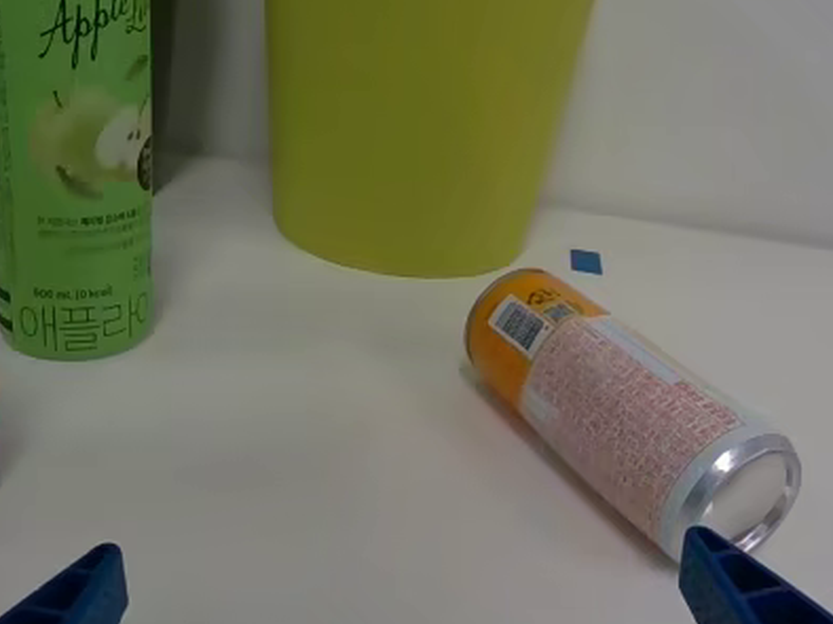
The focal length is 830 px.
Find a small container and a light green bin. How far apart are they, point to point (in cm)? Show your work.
Small container: pixel (622, 413), depth ≈ 27.4 cm
Light green bin: pixel (432, 45), depth ≈ 39.8 cm
Gap in the image plane ≈ 17.3 cm
Depth gap = 39.8 - 27.4 = 12.4 cm
Distance = √(gap in the image plane² + depth gap²) = √(17.3² + 12.4²) = 21.3 cm
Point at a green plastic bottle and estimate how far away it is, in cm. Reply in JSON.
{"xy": [60, 172], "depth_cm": 30.0}
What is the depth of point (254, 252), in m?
0.466
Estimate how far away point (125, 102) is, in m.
0.303
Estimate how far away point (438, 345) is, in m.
0.392
